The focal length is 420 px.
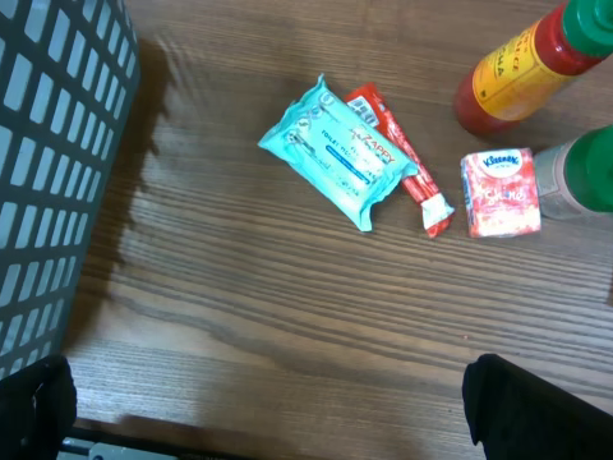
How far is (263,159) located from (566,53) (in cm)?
23.8

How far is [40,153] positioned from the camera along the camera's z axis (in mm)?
228

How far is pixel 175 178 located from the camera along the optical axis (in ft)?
1.255

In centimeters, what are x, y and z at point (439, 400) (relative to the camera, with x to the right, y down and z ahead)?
(12.1, 15.6, 38.6)

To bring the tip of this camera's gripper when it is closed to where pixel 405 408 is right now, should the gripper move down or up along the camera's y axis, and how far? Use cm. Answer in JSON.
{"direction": "down", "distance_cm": 12.9}

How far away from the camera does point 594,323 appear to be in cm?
39.7

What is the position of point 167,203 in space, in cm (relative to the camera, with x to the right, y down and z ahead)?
(-13.0, -2.5, 38.1)

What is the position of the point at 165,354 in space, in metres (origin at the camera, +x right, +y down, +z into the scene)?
(-0.131, 0.115, 0.374)

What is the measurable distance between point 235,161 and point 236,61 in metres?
0.097

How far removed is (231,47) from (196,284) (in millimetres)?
228

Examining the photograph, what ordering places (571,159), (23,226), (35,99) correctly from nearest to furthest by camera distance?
1. (35,99)
2. (23,226)
3. (571,159)

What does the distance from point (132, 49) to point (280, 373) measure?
1.017ft

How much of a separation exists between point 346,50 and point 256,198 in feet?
0.546

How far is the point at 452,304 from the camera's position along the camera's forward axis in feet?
1.282

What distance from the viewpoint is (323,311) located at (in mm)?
384

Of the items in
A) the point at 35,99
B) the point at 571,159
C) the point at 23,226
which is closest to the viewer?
the point at 35,99

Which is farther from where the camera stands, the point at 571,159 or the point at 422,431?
the point at 422,431

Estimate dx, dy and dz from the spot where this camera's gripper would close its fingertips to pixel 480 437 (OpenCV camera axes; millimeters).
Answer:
(49, 15, 4)

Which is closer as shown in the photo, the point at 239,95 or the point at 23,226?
the point at 23,226

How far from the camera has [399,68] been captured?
0.401 meters

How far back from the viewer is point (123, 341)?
372 mm

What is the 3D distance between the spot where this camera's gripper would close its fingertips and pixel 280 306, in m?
0.290

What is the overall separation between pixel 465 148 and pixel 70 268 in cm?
36.6

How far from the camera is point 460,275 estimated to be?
0.393m

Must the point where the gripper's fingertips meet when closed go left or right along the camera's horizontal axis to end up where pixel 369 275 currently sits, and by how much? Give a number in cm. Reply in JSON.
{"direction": "right", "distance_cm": 6.6}

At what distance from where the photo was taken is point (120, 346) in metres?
0.372

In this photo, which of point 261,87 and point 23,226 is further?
point 261,87
